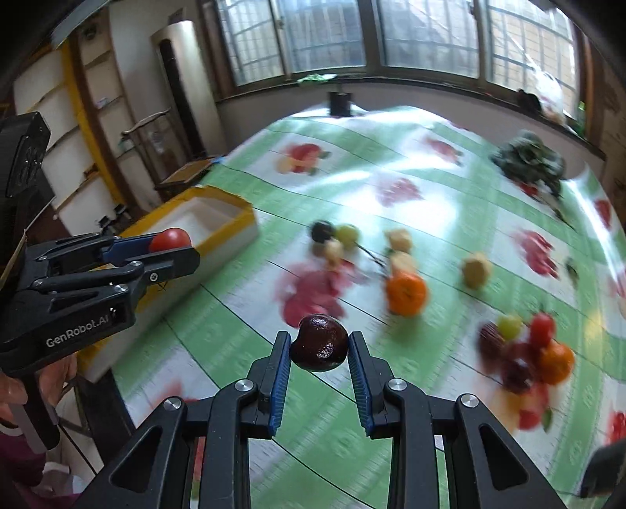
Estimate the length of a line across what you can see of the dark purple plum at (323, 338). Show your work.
Actual span ≈ 2.9 cm
Edge pixels: (310, 372), (332, 317)
Span in pixels = √((332 − 310)² + (372 − 317)²) = 59 px
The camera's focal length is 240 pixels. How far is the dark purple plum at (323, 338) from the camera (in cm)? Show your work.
Distance from the camera = focal length × actual span ÷ span in pixels = 240 × 2.9 ÷ 59 = 11.8 cm
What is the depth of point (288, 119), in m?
0.466
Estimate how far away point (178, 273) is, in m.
0.136
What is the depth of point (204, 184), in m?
0.408
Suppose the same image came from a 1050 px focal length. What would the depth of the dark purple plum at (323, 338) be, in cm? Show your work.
Distance from the camera = focal length × actual span ÷ span in pixels = 1050 × 2.9 ÷ 59 = 51.6 cm
